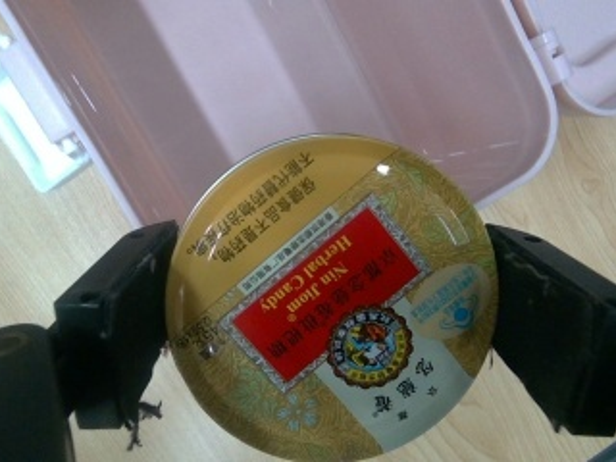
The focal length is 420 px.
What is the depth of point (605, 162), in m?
0.30
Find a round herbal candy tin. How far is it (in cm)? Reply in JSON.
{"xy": [332, 291], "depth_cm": 8.3}
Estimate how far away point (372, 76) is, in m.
0.26
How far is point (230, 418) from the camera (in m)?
0.09
